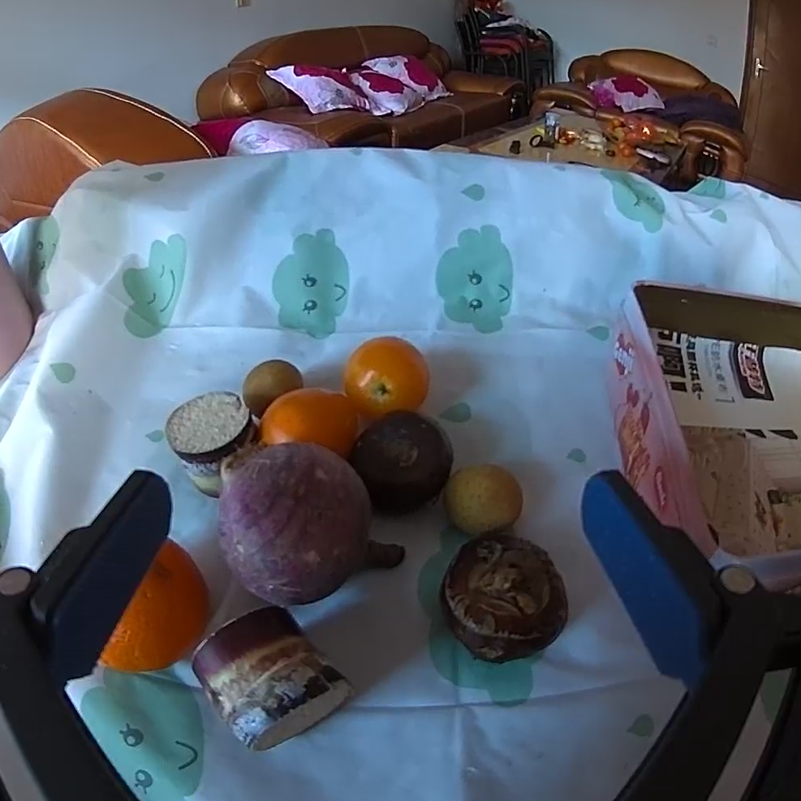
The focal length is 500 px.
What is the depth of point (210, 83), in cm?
224.9
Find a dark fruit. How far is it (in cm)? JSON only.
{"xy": [399, 454], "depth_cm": 17.0}
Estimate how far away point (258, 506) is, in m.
0.12
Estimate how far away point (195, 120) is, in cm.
234.9
